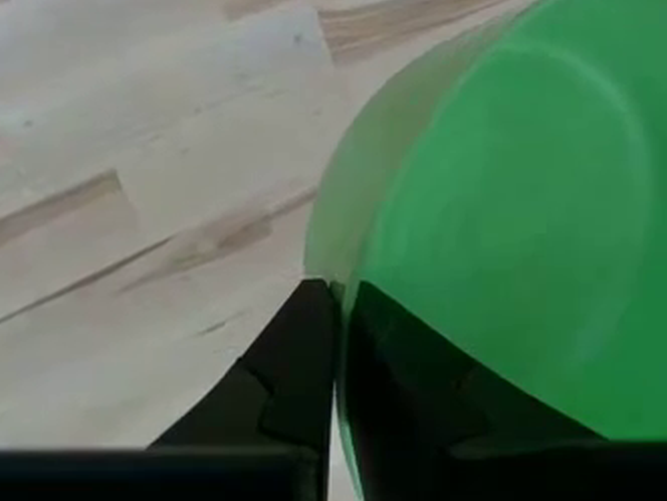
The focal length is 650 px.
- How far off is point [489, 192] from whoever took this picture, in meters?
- about 0.153 meters
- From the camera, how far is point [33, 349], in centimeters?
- about 31.6 centimeters
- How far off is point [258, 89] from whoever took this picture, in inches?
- about 13.2 inches
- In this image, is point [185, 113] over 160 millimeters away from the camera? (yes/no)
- yes
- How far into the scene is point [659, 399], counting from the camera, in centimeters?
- about 16.1 centimeters
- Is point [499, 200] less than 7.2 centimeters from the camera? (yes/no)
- no
